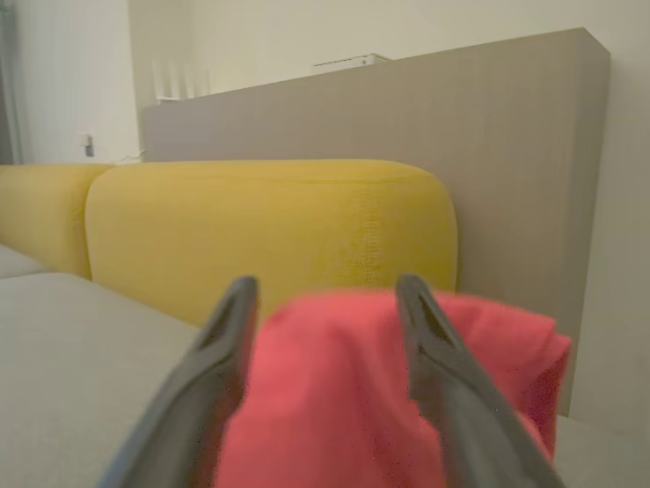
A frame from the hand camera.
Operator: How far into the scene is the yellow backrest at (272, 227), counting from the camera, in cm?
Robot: 75.9 centimetres
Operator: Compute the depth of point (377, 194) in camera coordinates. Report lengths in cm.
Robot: 66.8 centimetres
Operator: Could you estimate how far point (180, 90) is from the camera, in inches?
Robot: 66.9 inches
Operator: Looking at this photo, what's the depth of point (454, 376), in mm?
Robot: 76 millimetres
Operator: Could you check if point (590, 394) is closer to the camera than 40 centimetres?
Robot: nope
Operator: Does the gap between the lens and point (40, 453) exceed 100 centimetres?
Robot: nope
